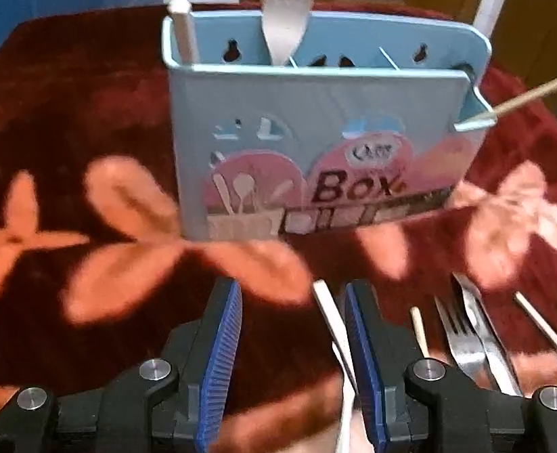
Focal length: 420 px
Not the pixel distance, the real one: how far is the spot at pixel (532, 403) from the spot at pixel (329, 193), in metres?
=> 0.173 metres
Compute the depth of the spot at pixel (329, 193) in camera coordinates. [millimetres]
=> 228 millimetres
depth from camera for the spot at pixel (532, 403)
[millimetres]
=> 65 millimetres
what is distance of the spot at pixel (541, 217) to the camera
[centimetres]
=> 27.6 centimetres
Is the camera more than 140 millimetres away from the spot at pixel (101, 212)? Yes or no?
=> yes
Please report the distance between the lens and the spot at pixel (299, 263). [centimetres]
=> 23.9 centimetres
